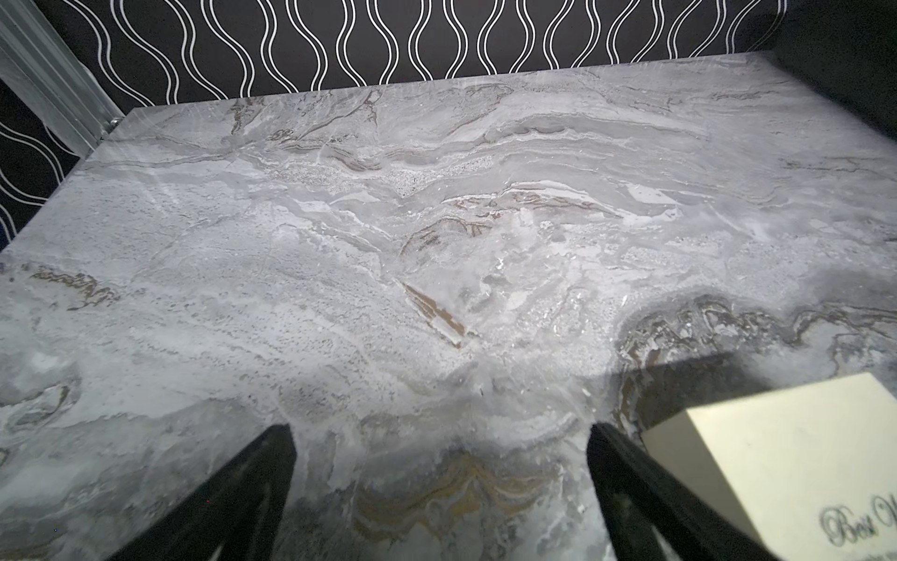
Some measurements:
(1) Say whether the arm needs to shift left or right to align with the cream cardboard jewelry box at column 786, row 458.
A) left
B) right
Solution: B
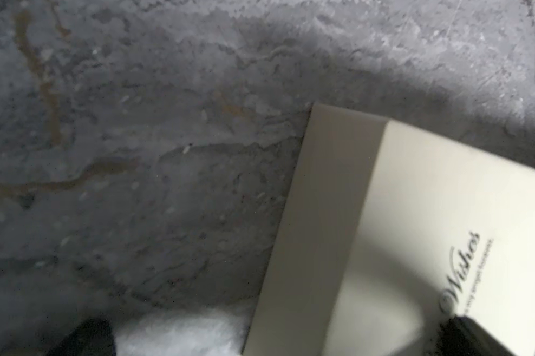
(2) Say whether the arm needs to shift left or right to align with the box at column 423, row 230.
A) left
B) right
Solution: B
